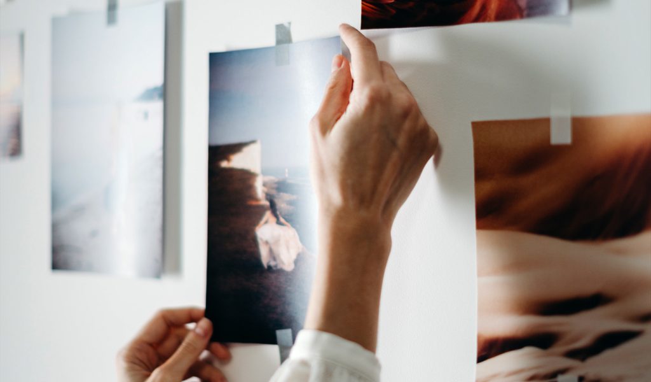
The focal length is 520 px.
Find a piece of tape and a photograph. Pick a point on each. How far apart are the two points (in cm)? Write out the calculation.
Piece of tape: pixel (561, 118), depth ≈ 49.2 cm
Photograph: pixel (263, 188), depth ≈ 58.7 cm
Gap across the image ≈ 29.8 cm
Depth gap = 58.7 − 49.2 = 9.5 cm
Distance = √(gap across the image² + depth gap²) = √(29.8² + 9.5²) = 31.3 cm
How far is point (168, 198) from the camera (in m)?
0.636
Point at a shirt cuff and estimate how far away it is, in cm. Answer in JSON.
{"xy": [335, 353], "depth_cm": 40.7}
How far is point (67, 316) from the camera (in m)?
0.700
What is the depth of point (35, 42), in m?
0.723
